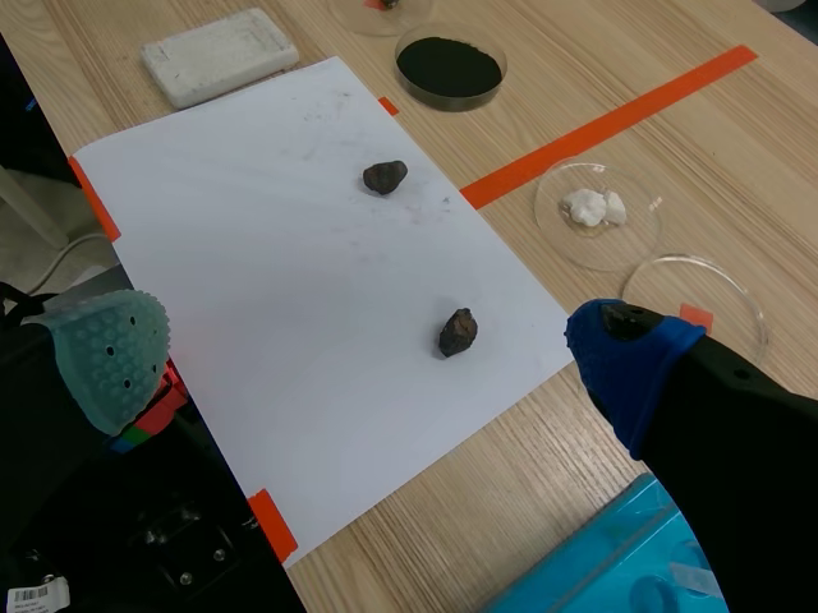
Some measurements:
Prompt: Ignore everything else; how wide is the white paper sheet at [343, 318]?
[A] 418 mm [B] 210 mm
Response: B

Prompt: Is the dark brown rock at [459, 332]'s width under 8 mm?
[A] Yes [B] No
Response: B

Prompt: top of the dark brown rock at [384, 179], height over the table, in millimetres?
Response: 18 mm

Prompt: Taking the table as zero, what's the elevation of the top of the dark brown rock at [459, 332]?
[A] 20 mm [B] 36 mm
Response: A

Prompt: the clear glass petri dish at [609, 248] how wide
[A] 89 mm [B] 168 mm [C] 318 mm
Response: A

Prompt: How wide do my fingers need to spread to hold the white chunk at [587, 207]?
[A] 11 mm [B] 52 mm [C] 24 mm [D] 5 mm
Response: C

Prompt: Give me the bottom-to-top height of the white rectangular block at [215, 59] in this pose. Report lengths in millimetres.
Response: 19 mm

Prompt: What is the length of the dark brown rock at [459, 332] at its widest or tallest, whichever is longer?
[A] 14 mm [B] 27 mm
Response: B

